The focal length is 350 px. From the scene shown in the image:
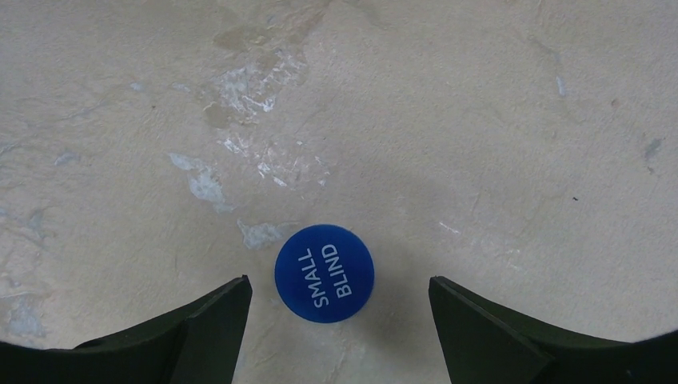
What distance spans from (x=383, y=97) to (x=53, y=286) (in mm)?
196

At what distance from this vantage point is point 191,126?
172 mm

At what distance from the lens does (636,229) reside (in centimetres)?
16.7

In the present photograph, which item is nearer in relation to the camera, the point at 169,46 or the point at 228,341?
the point at 228,341

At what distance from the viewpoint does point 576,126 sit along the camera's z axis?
0.165 meters

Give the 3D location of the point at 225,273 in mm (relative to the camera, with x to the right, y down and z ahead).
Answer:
(-61, 39, 175)

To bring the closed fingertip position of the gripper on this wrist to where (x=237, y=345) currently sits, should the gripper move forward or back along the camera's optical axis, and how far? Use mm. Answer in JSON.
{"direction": "back", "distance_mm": 20}

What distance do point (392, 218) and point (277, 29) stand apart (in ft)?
0.354

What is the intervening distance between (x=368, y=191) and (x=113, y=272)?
0.453 feet

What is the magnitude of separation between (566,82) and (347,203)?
12.0cm

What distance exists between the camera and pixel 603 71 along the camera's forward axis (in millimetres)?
163

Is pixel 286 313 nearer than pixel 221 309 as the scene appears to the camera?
No

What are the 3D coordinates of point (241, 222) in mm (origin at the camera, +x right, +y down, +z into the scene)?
(-52, 13, 174)

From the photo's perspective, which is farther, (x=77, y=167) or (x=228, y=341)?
(x=77, y=167)

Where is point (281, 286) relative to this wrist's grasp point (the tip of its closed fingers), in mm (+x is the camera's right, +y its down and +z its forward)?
(-29, 8, 25)

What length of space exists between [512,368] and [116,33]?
0.214 meters

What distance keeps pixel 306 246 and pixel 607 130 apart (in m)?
0.155

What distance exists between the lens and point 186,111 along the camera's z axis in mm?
171

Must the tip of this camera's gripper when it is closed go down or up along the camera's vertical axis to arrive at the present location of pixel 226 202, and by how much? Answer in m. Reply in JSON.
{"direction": "up", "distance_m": 0.033}

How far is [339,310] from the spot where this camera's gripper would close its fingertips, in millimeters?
32

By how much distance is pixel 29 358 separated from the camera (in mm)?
43

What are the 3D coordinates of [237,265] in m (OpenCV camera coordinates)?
(-0.054, 0.035, 0.175)

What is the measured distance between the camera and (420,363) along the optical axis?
0.174 meters

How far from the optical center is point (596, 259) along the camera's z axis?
0.552 feet

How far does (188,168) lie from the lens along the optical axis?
0.173 m
